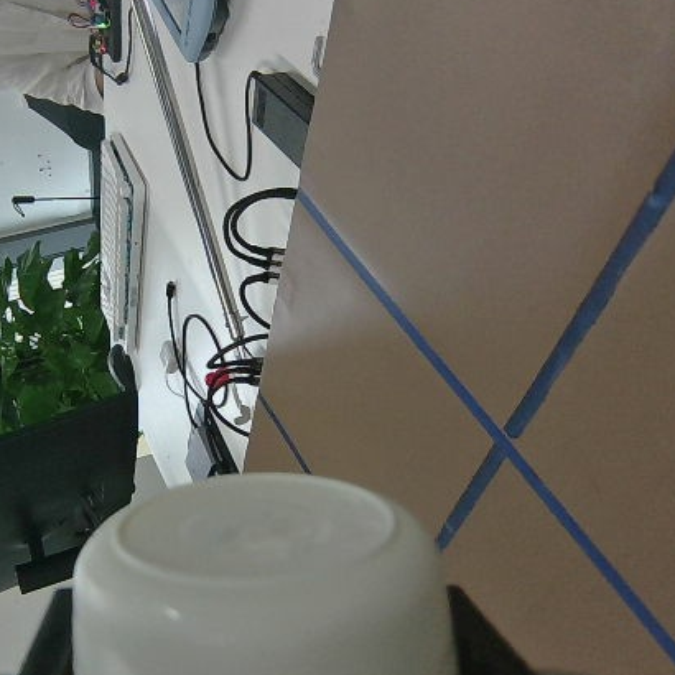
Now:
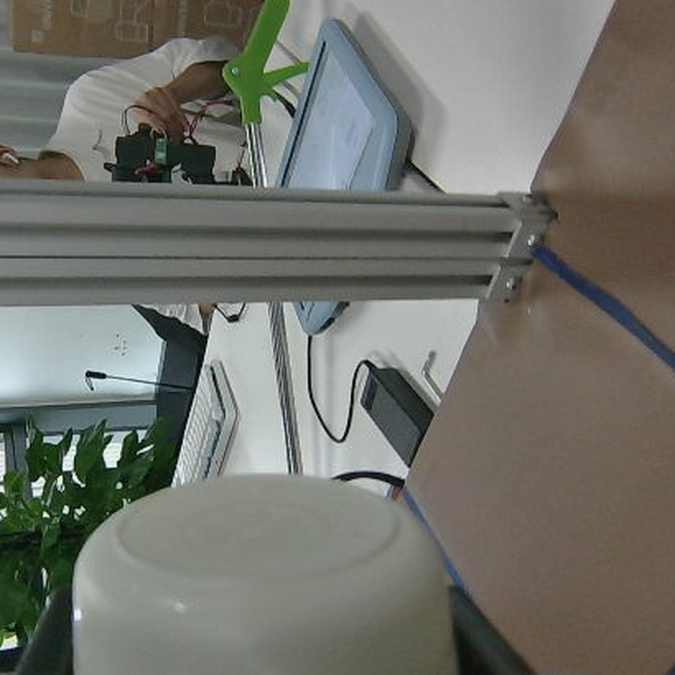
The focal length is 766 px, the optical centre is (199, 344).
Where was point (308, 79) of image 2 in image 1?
out of view
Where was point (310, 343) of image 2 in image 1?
[198, 75]
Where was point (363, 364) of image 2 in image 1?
[251, 78]
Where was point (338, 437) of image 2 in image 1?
[242, 174]
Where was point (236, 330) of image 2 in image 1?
[127, 91]
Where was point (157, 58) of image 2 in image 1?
out of view
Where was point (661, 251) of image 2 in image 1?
out of view
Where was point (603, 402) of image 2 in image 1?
out of view
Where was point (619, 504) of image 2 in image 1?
[518, 118]
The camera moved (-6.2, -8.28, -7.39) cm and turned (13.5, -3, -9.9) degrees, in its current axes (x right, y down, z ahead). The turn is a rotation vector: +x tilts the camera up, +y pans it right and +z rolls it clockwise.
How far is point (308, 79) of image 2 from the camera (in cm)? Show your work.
Match in image 1: out of view, so can't triangulate
Estimated depth ~ 88.1 cm
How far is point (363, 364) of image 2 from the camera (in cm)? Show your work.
Match in image 1: (251, 78)
Lens distortion: small
Without the rotation = (251, 78) rotated by (-13.5, 3, 9.9) degrees = (316, 282)
Disparity in y = 282 - 364 = -82 px
Pixels from centre = 282 - 344 = -62 px
Depth = (focal length * move down - pixels from centre * move ahead) / disparity = (766 * (-8.28) - (-62) * (-7.39)) / (-82) = (-6342.48 - 458.18) / (-82) = -6800.66 / (-82) = 82.9 cm
